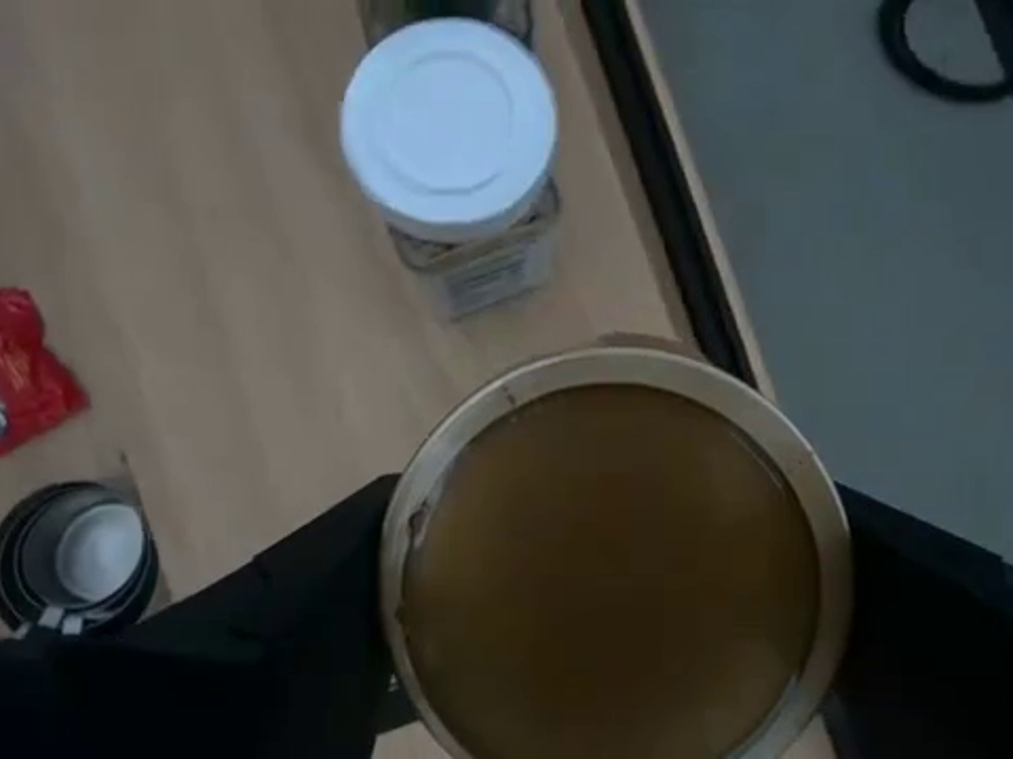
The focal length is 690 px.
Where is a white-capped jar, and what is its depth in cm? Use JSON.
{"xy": [448, 104], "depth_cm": 14.2}
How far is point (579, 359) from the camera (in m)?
0.082
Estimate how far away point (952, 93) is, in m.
1.233
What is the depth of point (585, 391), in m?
0.083
